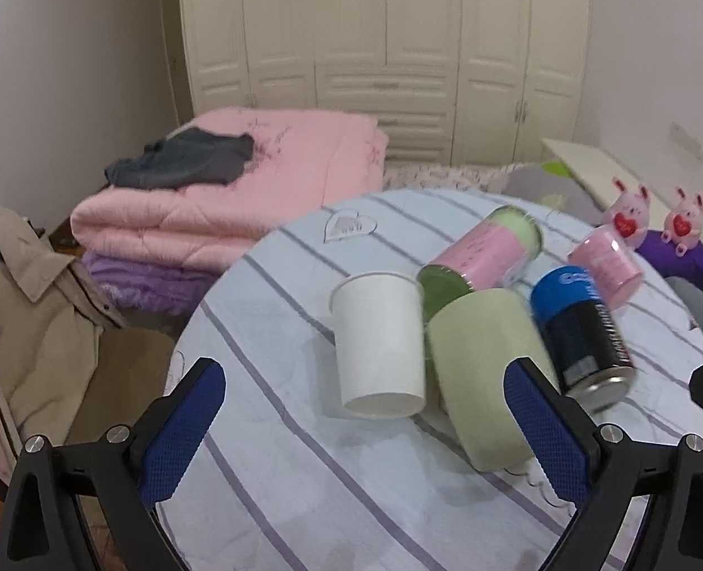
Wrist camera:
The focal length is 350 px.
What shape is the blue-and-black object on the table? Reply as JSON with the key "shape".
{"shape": "cylinder"}
Has the pink cup @ 608,269 got more than 48cm of space between it and the camera? Answer yes or no.
No
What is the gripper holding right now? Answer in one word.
Nothing
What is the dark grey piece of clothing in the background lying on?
On the pink quilt
